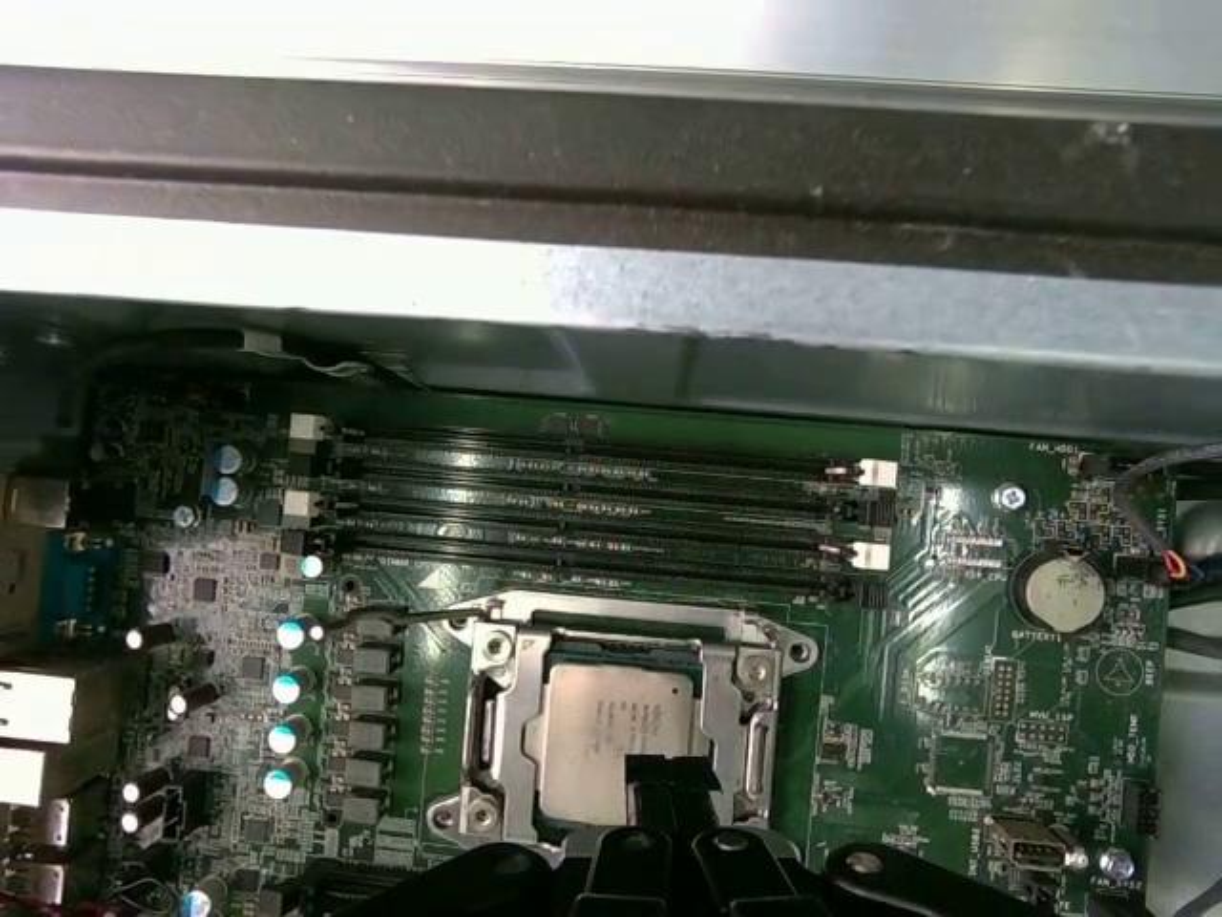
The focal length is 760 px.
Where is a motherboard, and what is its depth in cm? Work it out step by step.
Pixel: (927, 610)
Endpoints: (128, 642), (1160, 695)
Size in the image = √((1160 − 128)² + (695 − 642)²) = 1033 px
Real size ≈ 27.8 cm
Distance from the camera = focal length × real size / size in the image = 760 × 27.8 / 1033 = 20.5 cm
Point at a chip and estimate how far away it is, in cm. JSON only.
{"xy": [205, 587], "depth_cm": 21.5}
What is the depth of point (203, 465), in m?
0.22
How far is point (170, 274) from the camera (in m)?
0.06
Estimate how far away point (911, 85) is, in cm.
22.7
